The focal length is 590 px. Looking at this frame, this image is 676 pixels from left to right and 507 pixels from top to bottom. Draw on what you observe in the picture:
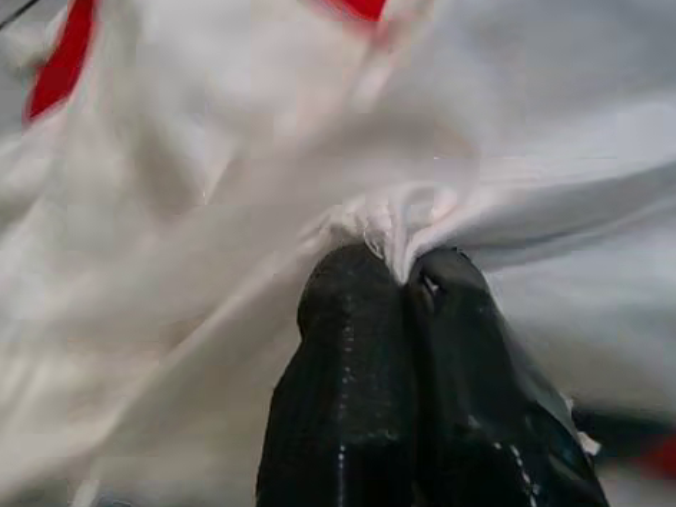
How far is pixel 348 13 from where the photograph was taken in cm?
24.5

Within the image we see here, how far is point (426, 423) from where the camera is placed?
0.062m

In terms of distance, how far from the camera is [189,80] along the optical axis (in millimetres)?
238

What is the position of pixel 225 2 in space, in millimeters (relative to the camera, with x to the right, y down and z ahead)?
(-48, -106, 245)

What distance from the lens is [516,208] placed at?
0.100 meters

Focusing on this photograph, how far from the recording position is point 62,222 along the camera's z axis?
0.950 feet

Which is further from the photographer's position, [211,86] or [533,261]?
[211,86]

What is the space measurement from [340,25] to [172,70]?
7.2cm

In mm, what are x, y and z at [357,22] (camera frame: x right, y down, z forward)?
(8, -94, 235)

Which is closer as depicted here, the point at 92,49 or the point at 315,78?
the point at 315,78

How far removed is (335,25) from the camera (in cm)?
23.1

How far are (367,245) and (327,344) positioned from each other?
26 mm

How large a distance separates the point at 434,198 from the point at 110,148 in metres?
0.223

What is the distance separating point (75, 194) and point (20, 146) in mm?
73

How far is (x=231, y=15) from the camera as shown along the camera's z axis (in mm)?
241

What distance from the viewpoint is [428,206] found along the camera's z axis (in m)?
0.097

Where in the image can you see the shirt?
(244,172)

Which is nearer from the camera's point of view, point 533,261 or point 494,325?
point 494,325
